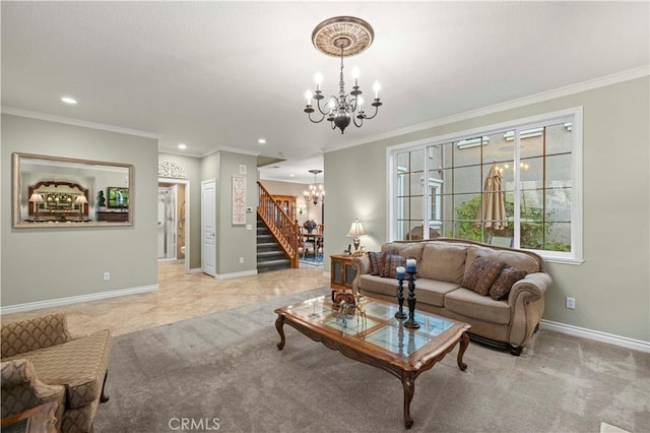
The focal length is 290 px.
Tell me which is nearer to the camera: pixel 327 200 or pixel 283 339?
pixel 283 339

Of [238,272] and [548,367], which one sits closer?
[548,367]

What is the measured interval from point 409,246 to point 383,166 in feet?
5.09

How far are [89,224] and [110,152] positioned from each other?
1187 millimetres

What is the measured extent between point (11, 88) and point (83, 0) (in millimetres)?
2394

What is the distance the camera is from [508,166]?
397 centimetres

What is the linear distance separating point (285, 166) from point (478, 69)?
6.56m

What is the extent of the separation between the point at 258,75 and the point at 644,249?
425cm

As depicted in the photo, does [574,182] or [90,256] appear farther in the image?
[90,256]

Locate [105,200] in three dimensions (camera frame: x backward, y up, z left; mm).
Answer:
(-4781, 256, 3577)

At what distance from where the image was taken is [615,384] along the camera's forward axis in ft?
7.61

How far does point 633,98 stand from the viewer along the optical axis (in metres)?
2.99

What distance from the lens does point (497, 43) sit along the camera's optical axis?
8.13 feet

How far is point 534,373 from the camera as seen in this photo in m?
2.49

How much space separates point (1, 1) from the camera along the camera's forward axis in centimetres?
200

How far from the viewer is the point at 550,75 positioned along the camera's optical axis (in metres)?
3.07

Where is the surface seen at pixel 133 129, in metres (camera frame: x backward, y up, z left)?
(-4.93, 1.46, 3.21)

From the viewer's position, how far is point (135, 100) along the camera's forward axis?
3.68 metres

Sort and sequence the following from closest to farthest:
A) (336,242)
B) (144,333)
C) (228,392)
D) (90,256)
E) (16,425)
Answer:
(16,425) < (228,392) < (144,333) < (90,256) < (336,242)

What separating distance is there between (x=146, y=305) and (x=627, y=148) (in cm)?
627

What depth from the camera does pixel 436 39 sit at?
2.41 m

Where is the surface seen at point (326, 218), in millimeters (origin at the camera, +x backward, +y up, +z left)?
(-6215, -32, -32)

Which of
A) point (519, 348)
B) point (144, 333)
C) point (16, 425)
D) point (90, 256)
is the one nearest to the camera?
point (16, 425)
